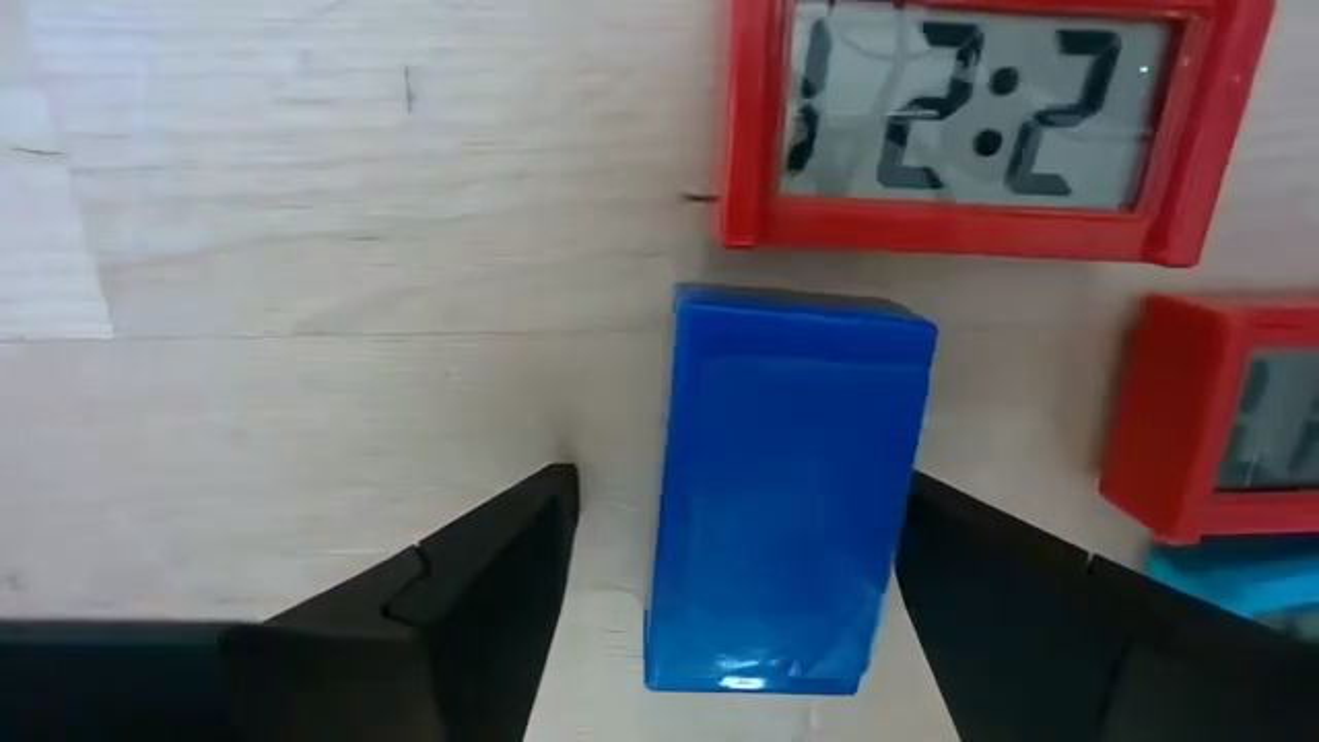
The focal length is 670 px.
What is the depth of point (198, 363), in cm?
9.9
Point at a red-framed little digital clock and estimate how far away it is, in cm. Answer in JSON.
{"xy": [992, 126], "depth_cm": 8.2}
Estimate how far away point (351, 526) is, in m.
0.108
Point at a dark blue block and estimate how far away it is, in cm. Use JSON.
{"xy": [798, 367], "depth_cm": 8.1}
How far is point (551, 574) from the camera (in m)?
0.092
